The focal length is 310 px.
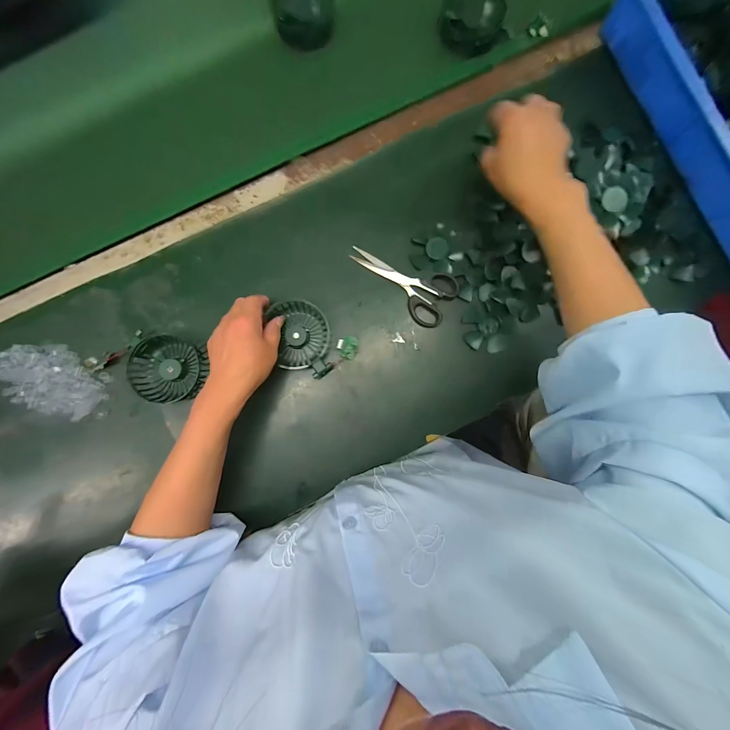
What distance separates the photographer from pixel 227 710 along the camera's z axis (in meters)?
0.20

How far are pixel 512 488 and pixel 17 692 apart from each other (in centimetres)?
55.4

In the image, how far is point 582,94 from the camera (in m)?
0.47

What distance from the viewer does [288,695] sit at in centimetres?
19.8

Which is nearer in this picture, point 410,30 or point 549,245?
point 549,245

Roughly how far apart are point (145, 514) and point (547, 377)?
0.45m

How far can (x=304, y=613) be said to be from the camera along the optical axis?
232 millimetres

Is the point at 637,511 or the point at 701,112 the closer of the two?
the point at 637,511

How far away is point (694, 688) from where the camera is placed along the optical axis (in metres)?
0.15

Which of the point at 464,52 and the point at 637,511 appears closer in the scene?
the point at 637,511

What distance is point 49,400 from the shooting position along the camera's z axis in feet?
1.39

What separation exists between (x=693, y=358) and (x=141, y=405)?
60.7cm

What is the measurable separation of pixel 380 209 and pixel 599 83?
381mm

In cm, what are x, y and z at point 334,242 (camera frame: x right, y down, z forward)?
(-4.3, -17.3, 44.3)

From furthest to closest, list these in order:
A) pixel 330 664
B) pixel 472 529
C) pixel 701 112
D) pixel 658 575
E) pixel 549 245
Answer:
pixel 701 112
pixel 549 245
pixel 472 529
pixel 330 664
pixel 658 575

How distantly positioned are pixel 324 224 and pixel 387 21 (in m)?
0.31

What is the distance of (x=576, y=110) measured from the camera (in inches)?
18.30

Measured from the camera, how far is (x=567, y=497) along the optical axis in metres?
0.24

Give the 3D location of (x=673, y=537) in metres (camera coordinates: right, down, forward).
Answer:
(0.197, 0.110, 0.200)

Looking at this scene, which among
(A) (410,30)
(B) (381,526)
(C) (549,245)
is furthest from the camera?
(A) (410,30)

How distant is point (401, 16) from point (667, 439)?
0.62m

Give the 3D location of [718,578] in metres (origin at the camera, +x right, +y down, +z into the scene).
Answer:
(0.190, 0.115, 0.169)

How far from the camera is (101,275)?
16.81 inches
